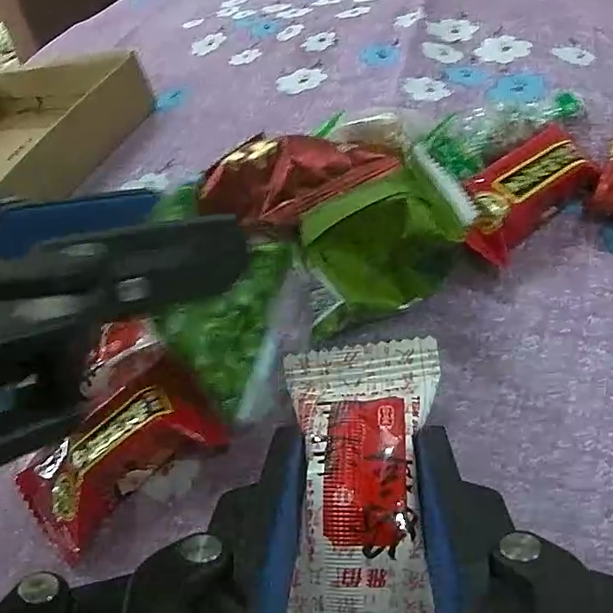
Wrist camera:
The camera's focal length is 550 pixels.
The cardboard tray sits 31 cm from the camera.
Straight-line distance, the small green packet at 380,247 to the red-and-white packet at 360,399: 4 cm.
The breadth of the small green packet at 380,247 is about 4 cm.
